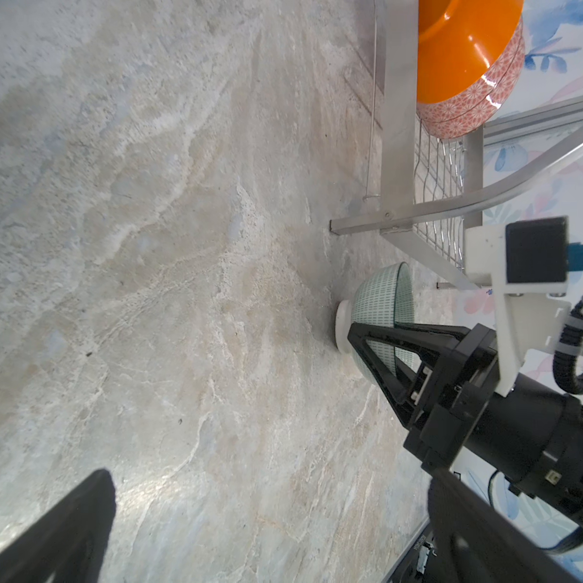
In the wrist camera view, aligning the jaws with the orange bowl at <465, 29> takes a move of 17.1 centimetres to the right and 15.7 centimetres up.
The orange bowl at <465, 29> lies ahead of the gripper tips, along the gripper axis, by 29.3 centimetres.
